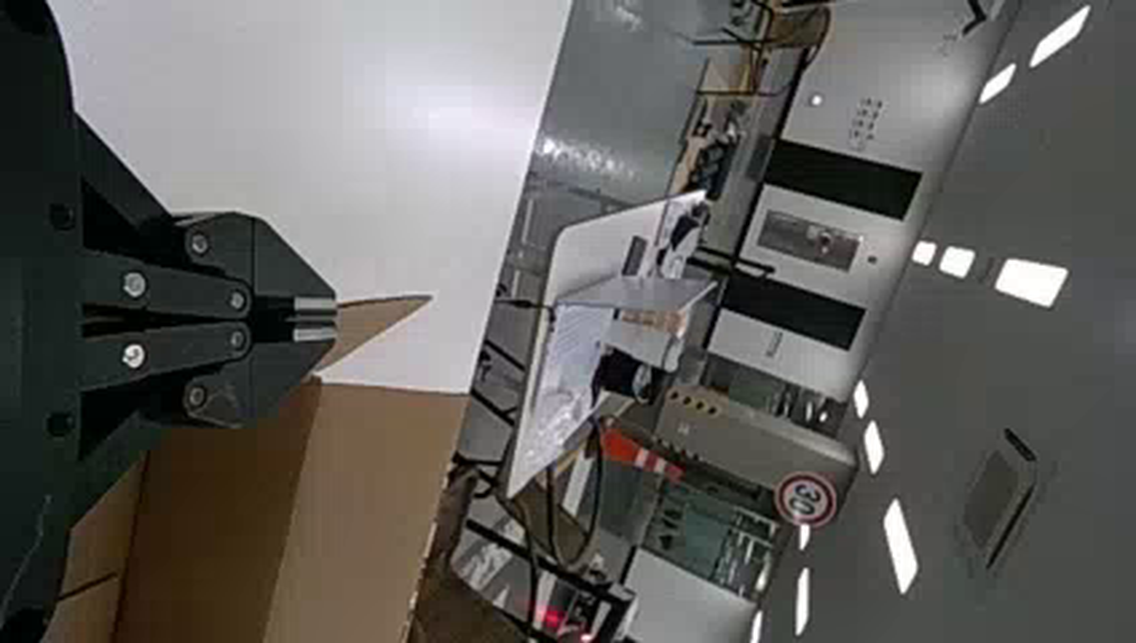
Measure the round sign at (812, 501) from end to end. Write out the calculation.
Real span ≈ 44.3 cm
Edge pixels: (778, 501), (837, 501)
Apparent span = 837 − 778 = 59 px
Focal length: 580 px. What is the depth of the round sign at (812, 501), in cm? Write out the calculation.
Distance from the camera = focal length × real span / apparent span = 580 × 44.3 / 59 = 435.5 cm
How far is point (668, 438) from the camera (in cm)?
834.7
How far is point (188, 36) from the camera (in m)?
0.268
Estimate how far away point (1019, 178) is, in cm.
551.1
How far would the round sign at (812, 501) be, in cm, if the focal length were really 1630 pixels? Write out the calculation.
Distance from the camera = focal length × real span / apparent span = 1630 × 44.3 / 59 = 1223.9 cm
